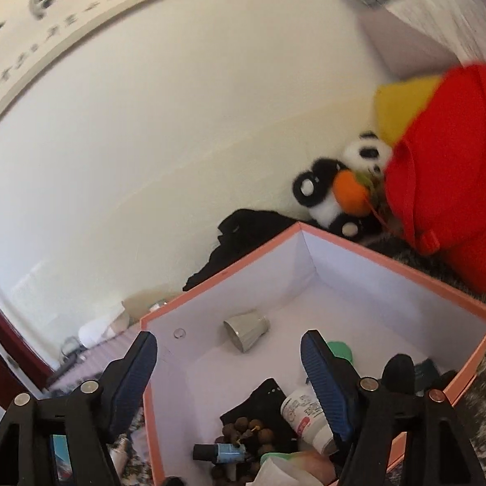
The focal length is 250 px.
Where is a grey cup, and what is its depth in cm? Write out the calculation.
Position in the image: (246, 328)
Opposite edges: (234, 316), (258, 339)
Apparent size = √((258 − 234)² + (339 − 316)²) = 33 px
Physical size ≈ 5.4 cm
Depth = focal length × physical size ÷ apparent size = 250 × 5.4 ÷ 33 = 40.9 cm
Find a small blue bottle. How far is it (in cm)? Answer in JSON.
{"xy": [224, 452], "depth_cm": 21.4}
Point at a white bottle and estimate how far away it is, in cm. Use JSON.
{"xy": [306, 416], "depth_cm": 21.8}
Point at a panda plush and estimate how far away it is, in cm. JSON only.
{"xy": [341, 188], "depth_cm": 46.6}
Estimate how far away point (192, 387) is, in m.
0.38
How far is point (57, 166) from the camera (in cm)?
54.6
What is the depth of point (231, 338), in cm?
42.2
